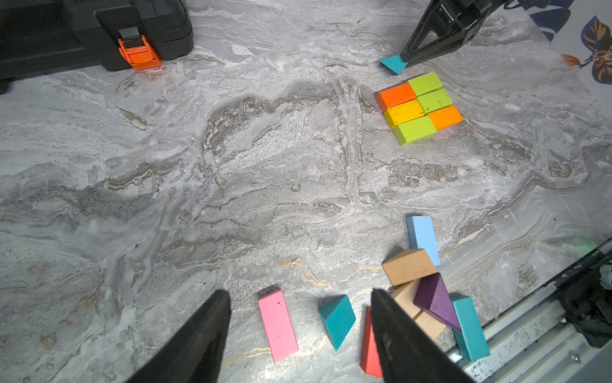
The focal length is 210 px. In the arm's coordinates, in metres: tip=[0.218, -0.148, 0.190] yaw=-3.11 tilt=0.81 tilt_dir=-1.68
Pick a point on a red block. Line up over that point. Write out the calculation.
Red block: at (370, 362)
Going straight down, the gripper lands at: (281, 275)
Error right in the picture: about 0.103 m
Error up in the picture: about -0.086 m
Picture right, in the arm's axes = (cos(yaw), sin(yaw)) = (cos(-3.11), sin(-3.11)) = (-1.000, -0.032)
Picture up, in the arm's axes = (-sin(yaw), cos(yaw)) = (0.032, -1.000)
Move = error right * picture right + error up * picture up = 0.103 * (-1.000, -0.032) + (-0.086) * (0.032, -1.000) = (-0.106, 0.083) m
Target = tip + move = (0.218, -0.148) + (-0.106, 0.083) = (0.112, -0.065) m
Distance to move = sqrt((-0.106)^2 + 0.083^2) = 0.135 m
Lined up before the move (within 0.02 m)? 0.135 >= 0.02, so no
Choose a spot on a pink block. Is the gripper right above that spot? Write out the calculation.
Pink block: at (273, 307)
Going straight down, the gripper lands at: (281, 275)
Error right in the picture: about -0.009 m
Error up in the picture: about -0.031 m
Picture right, in the arm's axes = (cos(yaw), sin(yaw)) = (cos(-3.11), sin(-3.11)) = (-1.000, -0.032)
Picture up, in the arm's axes = (-sin(yaw), cos(yaw)) = (0.032, -1.000)
Move = error right * picture right + error up * picture up = -0.009 * (-1.000, -0.032) + (-0.031) * (0.032, -1.000) = (0.008, 0.031) m
Target = tip + move = (0.218, -0.148) + (0.008, 0.031) = (0.226, -0.117) m
Distance to move = sqrt(0.008^2 + 0.031^2) = 0.032 m
Lined up (within 0.02 m)? 0.032 >= 0.02, so no
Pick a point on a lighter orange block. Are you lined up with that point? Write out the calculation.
Lighter orange block: at (445, 117)
Going straight down, the gripper lands at: (281, 275)
Error right in the picture: about 0.259 m
Error up in the picture: about 0.219 m
Picture right, in the arm's axes = (cos(yaw), sin(yaw)) = (cos(-3.11), sin(-3.11)) = (-1.000, -0.032)
Picture up, in the arm's axes = (-sin(yaw), cos(yaw)) = (0.032, -1.000)
Move = error right * picture right + error up * picture up = 0.259 * (-1.000, -0.032) + 0.219 * (0.032, -1.000) = (-0.252, -0.227) m
Target = tip + move = (0.218, -0.148) + (-0.252, -0.227) = (-0.034, -0.375) m
Distance to move = sqrt((-0.252)^2 + (-0.227)^2) = 0.339 m
Lined up (within 0.02 m)? 0.339 >= 0.02, so no
